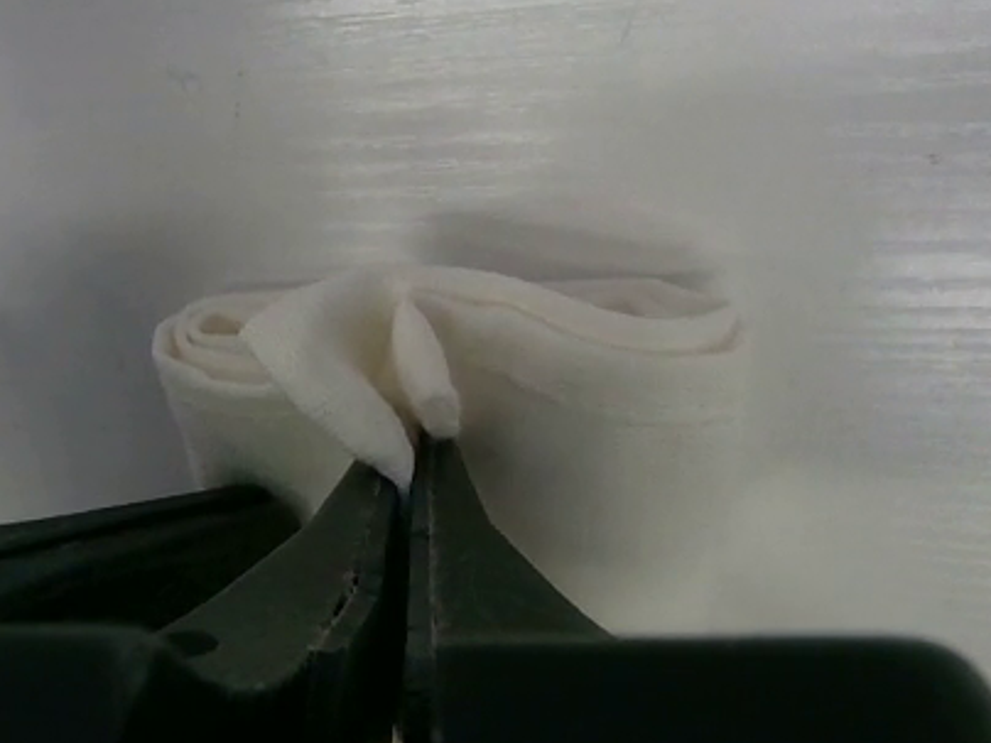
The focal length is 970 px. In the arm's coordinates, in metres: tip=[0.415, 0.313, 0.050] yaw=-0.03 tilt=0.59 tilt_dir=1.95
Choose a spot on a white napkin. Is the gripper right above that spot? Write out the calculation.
White napkin: pixel (592, 396)
Where the gripper would land: (440, 418)
Error right in the image ≈ 0.026 m
Error up in the image ≈ 0.010 m
Image right, in the arm's axes = (cos(yaw), sin(yaw)) = (cos(-0.03), sin(-0.03)) = (1.000, -0.030)
Image up, in the arm's axes = (-sin(yaw), cos(yaw)) = (0.030, 1.000)
Move = error right × image right + error up × image up = 0.026 × (1.000, -0.030) + 0.010 × (0.030, 1.000) = (0.026, 0.009) m
Target = tip + move = (0.415, 0.313) + (0.026, 0.009) = (0.441, 0.322) m
Length of the move = √(0.026² + 0.009²) = 0.028 m
Lined up (within 0.02 m)? 0.028 ≥ 0.02, so no
